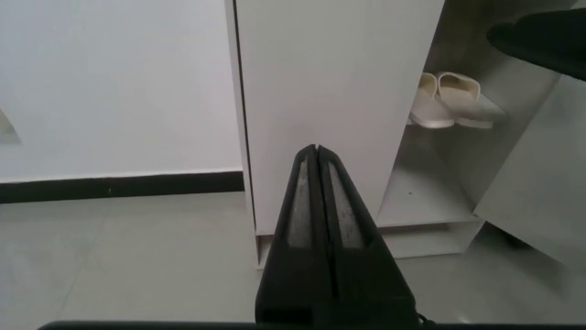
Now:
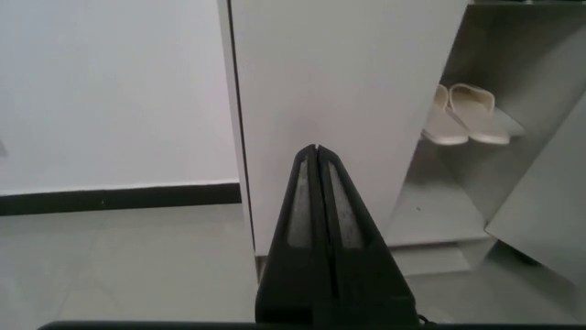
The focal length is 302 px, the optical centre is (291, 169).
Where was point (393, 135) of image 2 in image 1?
[382, 117]
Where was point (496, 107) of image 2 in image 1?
[482, 95]
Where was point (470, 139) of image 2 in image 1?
[456, 124]
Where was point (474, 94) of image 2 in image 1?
[462, 83]
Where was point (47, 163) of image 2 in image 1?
[56, 152]
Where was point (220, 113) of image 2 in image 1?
[221, 102]
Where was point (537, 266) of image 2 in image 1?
[528, 249]
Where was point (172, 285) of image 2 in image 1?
[177, 267]
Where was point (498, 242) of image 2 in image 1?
[486, 224]
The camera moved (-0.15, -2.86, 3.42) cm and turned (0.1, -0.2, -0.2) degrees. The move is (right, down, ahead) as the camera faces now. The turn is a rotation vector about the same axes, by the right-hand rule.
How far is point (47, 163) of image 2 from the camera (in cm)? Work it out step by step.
Same point in image 1: (56, 152)
Lens distortion: small
Without the rotation = (56, 152) rotated by (-0.1, 0.2, 0.2) degrees = (58, 152)
Disparity in x = 58 - 47 = 11 px
Pixels from centre = 58 - 291 = -233 px
Depth = (focal length * move right - pixels from centre * move ahead) / disparity = (302 * (-0.15) - (-233) * 3.42) / 11 = (-45.3 - (-796.86)) / 11 = 751.56 / 11 = 68.3 cm
